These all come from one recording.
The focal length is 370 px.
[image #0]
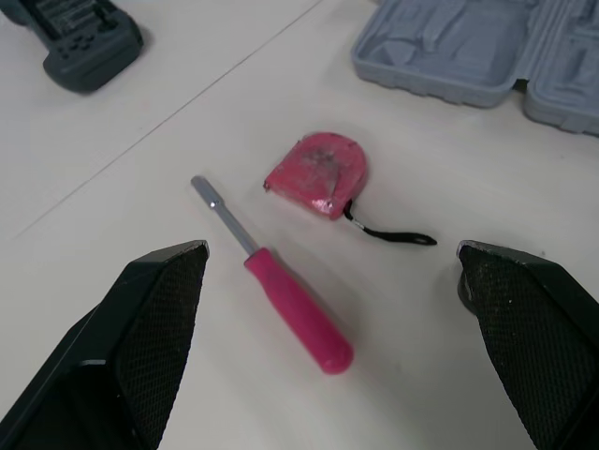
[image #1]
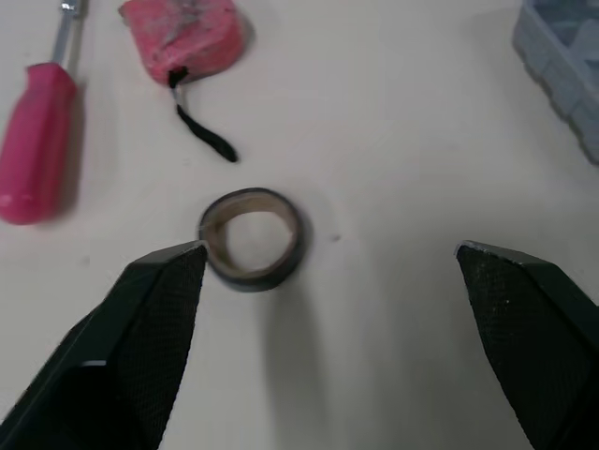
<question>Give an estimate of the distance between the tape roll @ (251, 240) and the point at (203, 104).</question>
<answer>3.2 inches</answer>
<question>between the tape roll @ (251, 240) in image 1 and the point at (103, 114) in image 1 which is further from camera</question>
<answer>the point at (103, 114) in image 1</answer>
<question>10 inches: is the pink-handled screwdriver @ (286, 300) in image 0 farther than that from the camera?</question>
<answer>no</answer>
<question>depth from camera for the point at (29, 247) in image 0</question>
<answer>11.7 inches</answer>
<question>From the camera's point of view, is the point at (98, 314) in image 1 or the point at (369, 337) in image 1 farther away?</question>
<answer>the point at (369, 337) in image 1</answer>
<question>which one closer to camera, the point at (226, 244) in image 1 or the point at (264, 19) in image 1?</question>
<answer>the point at (226, 244) in image 1</answer>
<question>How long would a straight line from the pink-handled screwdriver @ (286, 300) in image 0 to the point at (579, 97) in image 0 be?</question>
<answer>9.0 inches</answer>
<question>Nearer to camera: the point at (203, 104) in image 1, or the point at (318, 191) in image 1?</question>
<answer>the point at (318, 191) in image 1</answer>
